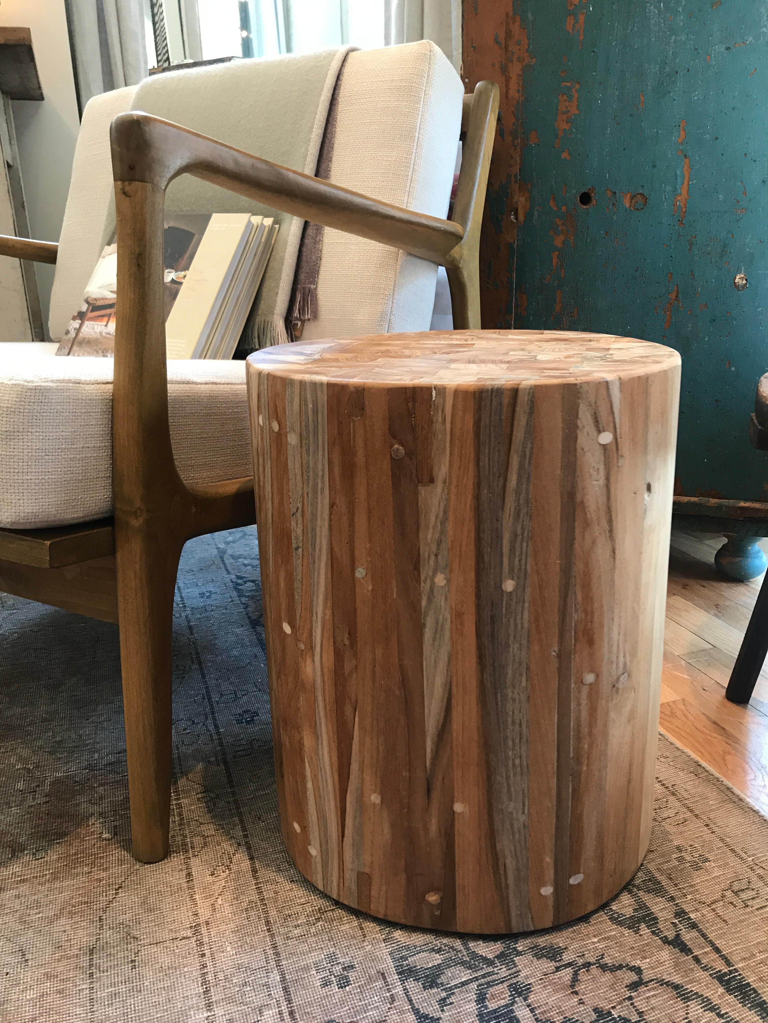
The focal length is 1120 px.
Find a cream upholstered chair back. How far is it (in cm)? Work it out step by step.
Pixel: (363, 161)
Endpoints: (71, 188), (452, 167)
Span in the image = √((452 − 71)² + (188 − 167)²) = 382 px
Actual span ≈ 47.8 cm
Distance = focal length × actual span ÷ span in the image = 1120 × 47.8 ÷ 382 = 140.1 cm
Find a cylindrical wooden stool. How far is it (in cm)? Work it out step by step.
Pixel: (465, 617)
Endpoints: (461, 335), (469, 928)
Span in the image = √((469 − 461)² + (928 − 335)²) = 593 px
Actual span ≈ 49.7 cm
Distance = focal length × actual span ÷ span in the image = 1120 × 49.7 ÷ 593 = 93.9 cm
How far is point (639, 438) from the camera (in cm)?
91.7
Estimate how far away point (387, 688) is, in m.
0.937
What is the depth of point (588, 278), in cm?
150.1
